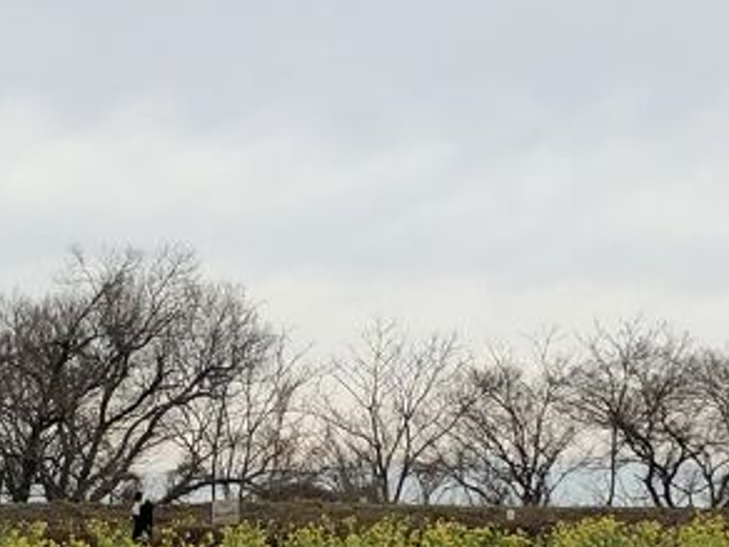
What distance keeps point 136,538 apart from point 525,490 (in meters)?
30.4

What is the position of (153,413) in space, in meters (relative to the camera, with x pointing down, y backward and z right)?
(3.75, -37.87, -5.67)

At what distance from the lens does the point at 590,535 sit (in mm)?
14178

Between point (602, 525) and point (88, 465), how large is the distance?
2436cm

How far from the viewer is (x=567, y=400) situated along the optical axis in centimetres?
4247

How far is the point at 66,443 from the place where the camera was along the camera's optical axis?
3755 centimetres

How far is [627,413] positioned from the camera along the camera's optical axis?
41.8 meters

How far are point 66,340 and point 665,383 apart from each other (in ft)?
57.0

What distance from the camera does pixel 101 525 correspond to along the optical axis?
14944mm

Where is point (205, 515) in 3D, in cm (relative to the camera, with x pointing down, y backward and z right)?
(305, -1786, -200)

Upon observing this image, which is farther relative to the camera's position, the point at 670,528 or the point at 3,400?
the point at 3,400

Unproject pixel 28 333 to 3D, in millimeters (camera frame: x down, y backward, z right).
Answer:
(1655, -38699, -9274)

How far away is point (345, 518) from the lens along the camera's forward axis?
1678 cm

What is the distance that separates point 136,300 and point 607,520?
24187mm

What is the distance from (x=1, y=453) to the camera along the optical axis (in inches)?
1531

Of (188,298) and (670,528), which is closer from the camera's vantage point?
(670,528)

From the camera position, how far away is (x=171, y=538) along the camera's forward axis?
12536 millimetres

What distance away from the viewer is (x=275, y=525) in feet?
50.1

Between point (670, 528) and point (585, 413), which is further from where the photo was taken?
point (585, 413)

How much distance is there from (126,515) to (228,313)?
68.6 ft

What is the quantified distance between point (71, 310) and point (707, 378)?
61.3 feet
